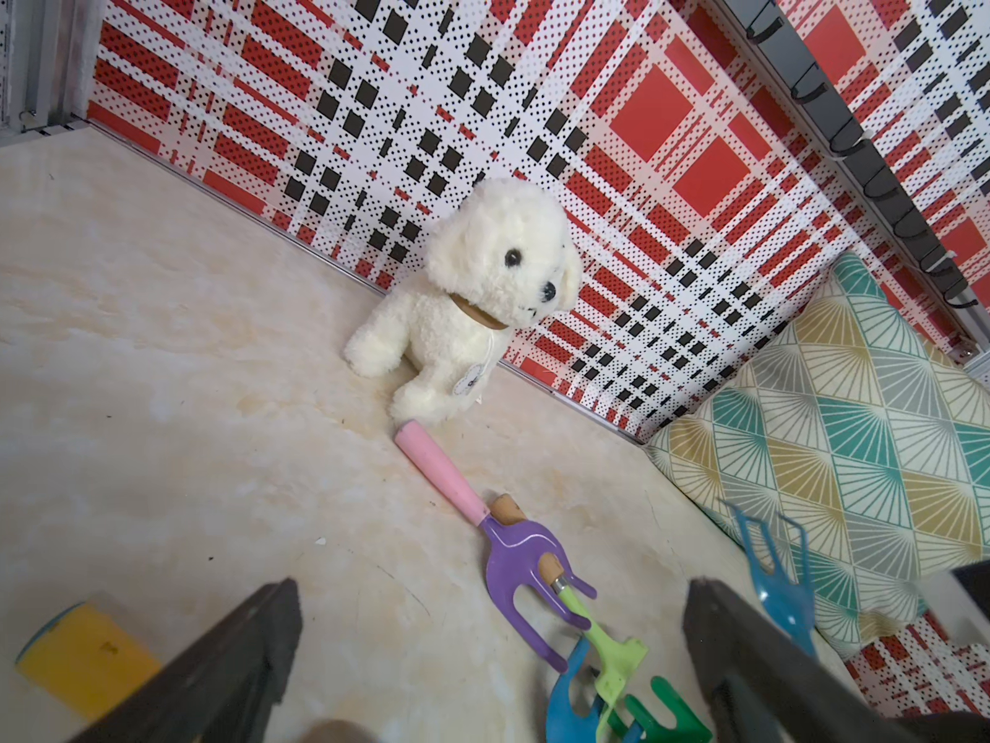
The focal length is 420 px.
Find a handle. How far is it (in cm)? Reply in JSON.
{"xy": [415, 442], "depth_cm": 35.8}
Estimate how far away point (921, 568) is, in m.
0.539
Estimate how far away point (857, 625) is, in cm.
60.3
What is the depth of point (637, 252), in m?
0.590
